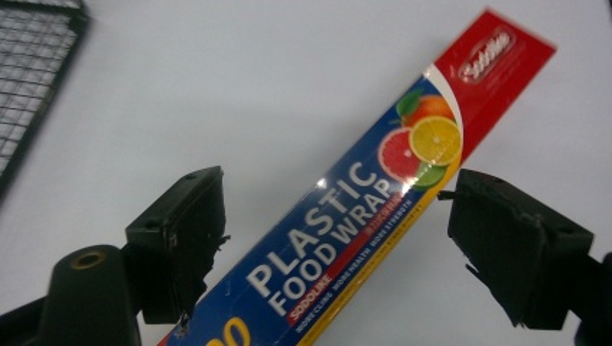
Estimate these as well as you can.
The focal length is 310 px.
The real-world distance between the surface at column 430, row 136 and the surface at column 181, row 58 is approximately 21 cm.
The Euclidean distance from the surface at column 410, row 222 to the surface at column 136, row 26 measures 28 cm.
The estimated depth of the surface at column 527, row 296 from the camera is 7 cm.
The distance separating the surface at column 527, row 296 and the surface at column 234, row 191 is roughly 18 cm.
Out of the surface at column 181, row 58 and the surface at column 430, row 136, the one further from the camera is the surface at column 181, row 58.
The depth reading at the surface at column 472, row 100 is 18 cm.
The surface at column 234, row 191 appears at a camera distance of 22 cm.
